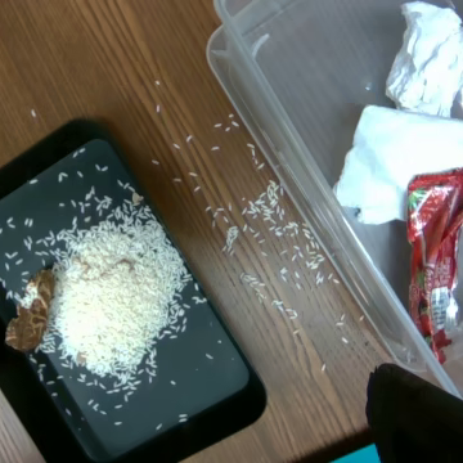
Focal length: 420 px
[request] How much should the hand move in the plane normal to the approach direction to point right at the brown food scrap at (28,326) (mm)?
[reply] Left 119 millimetres, down 150 millimetres.
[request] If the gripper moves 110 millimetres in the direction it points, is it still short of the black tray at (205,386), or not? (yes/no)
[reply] Yes.
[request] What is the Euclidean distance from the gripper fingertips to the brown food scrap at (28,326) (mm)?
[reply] About 282 millimetres.
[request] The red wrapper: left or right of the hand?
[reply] Right.
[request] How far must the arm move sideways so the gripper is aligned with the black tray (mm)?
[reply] Right 29 millimetres.
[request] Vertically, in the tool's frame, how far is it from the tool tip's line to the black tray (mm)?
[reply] Down 205 millimetres.
